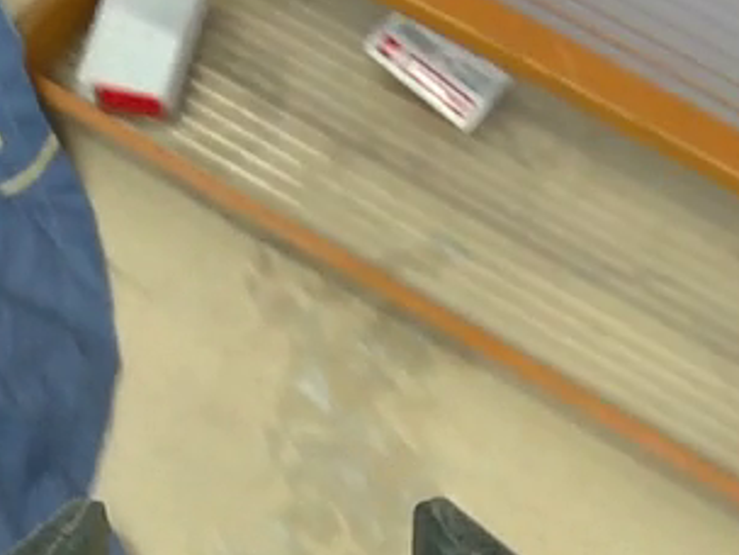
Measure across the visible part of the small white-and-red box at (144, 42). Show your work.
Actual size ≈ 5.4 cm
Edge pixels: (91, 27), (192, 57)
Size in pixels = sqrt((192 - 91)^2 + (57 - 27)^2) = 105 px
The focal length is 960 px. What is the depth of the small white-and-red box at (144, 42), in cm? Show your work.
Depth = focal length * actual size / size in pixels = 960 * 5.4 / 105 = 49.4 cm
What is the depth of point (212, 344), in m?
0.47
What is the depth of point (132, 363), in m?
0.46
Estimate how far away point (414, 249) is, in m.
0.49
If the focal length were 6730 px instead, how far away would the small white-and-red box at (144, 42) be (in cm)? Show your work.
Depth = focal length * actual size / size in pixels = 6730 * 5.4 / 105 = 346.1 cm
